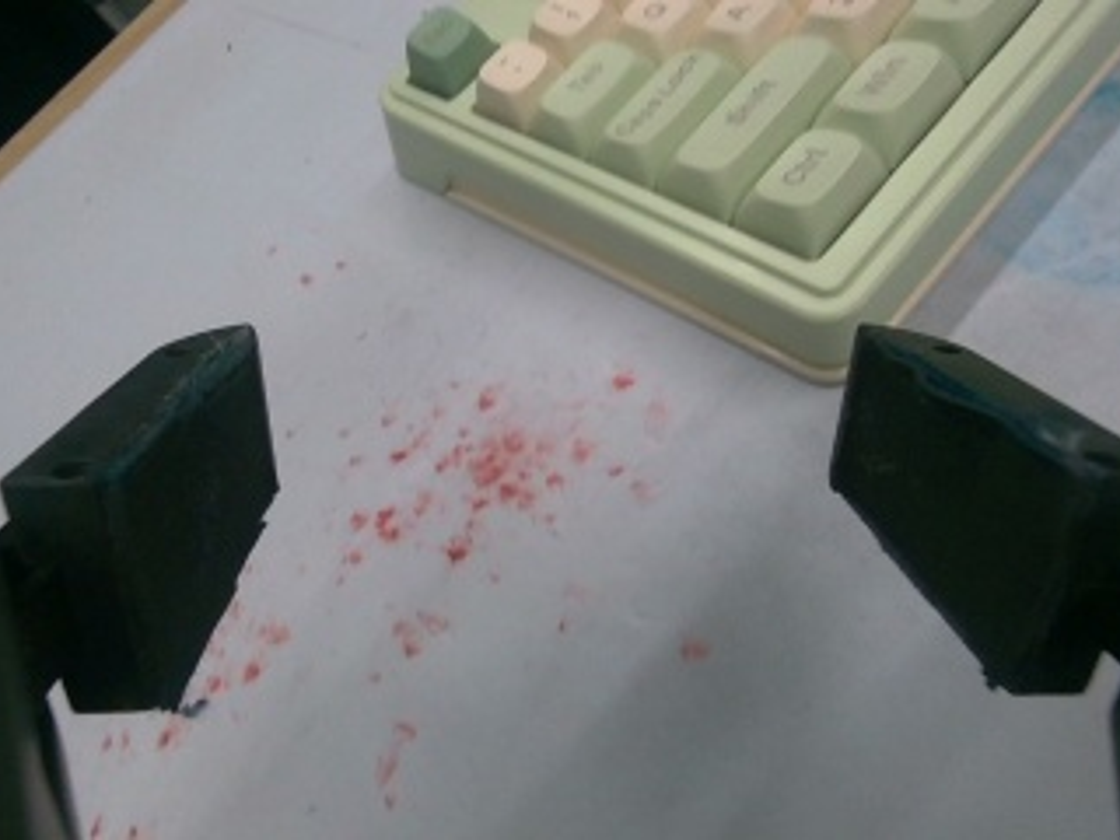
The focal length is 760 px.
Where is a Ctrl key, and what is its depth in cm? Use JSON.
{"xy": [820, 183], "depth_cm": 13.1}
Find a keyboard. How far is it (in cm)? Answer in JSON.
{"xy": [757, 152], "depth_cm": 14.2}
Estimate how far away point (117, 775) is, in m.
0.16
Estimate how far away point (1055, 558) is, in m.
0.07
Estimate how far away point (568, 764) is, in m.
0.13
